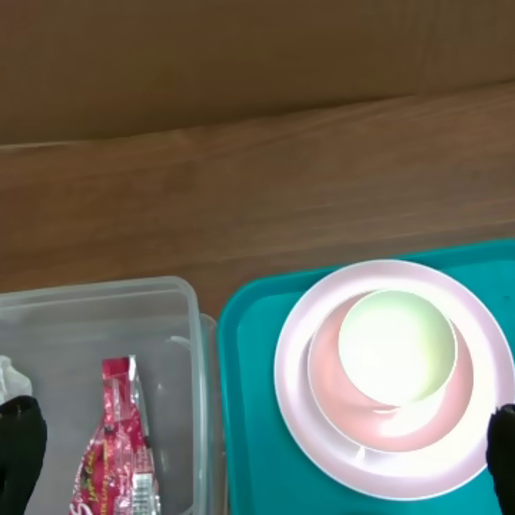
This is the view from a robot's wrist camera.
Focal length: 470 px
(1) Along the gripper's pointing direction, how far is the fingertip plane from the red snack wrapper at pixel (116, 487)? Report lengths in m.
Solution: 0.17 m.
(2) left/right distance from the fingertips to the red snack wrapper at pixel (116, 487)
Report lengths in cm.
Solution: Left by 12 cm.
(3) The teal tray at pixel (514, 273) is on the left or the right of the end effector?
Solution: Right.
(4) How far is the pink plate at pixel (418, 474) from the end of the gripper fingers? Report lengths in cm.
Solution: 30 cm.
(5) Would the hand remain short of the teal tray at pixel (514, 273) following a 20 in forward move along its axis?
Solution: No.
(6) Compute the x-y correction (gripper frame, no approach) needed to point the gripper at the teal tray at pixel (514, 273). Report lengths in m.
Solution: Right by 0.21 m and down by 0.12 m.
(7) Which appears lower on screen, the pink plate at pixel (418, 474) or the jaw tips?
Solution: The pink plate at pixel (418, 474).
